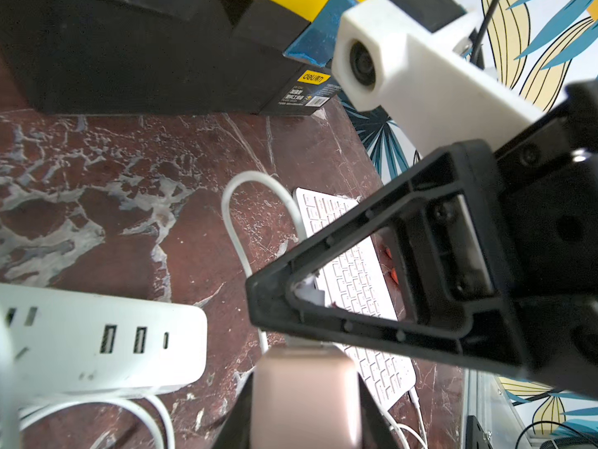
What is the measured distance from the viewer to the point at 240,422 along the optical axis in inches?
2.77

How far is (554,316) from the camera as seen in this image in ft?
0.22

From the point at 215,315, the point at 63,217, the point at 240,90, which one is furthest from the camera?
the point at 240,90

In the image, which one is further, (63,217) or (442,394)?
(442,394)

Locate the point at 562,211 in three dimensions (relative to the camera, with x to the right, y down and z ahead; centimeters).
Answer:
(6.4, -0.3, 6.6)

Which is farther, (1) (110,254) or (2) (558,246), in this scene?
(1) (110,254)

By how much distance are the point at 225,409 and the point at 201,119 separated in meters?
0.23

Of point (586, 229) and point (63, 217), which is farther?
point (63, 217)

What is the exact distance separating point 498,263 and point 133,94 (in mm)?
222

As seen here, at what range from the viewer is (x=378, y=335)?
8.3cm

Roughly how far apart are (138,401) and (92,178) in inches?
5.11

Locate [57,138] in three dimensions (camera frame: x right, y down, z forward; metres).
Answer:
(-0.151, -0.050, 0.175)

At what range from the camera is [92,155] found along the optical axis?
0.19m

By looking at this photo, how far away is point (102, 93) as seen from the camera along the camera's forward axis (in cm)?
17.5

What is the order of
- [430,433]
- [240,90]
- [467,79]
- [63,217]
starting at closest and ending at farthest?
[467,79] → [63,217] → [240,90] → [430,433]

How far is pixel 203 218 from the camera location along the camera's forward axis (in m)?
0.23

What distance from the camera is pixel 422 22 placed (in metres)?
0.11

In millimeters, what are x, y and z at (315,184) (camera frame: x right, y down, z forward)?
(23, -51, 376)

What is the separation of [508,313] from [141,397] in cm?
17.6

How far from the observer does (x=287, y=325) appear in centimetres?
8.5

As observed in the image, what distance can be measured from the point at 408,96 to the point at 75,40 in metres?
0.16

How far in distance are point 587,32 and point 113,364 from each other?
66.5 centimetres

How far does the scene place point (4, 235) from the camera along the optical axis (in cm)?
14.3
